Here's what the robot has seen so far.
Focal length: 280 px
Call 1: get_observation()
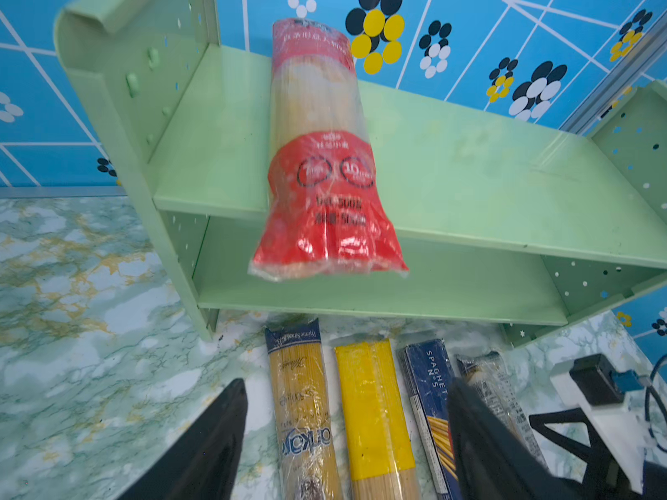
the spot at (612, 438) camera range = 24.8 cm
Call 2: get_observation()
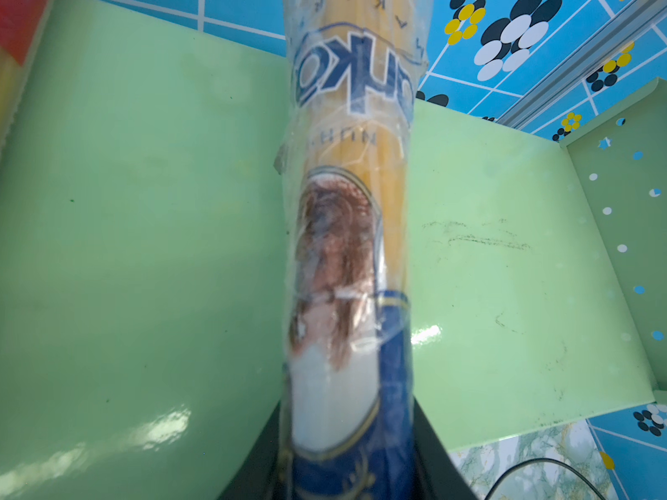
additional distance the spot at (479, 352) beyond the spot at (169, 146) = 2.5 cm
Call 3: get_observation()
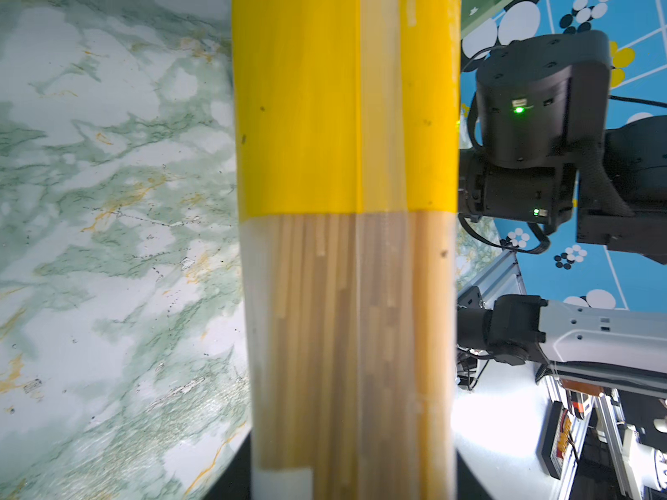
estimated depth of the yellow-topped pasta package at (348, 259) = 6.8 cm
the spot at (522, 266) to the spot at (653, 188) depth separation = 54.0 cm
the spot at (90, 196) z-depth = 23.5 cm
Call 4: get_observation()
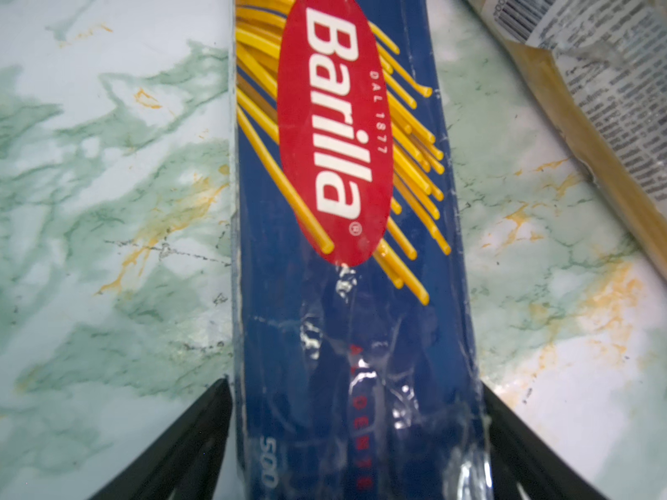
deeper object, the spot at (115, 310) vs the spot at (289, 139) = The spot at (115, 310)
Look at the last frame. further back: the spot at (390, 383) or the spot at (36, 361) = The spot at (36, 361)
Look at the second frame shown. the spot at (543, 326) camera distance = 16.8 cm
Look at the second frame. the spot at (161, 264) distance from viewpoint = 10.7 cm
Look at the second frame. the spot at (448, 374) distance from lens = 13.5 cm
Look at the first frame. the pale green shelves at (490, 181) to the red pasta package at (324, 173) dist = 19.3 cm
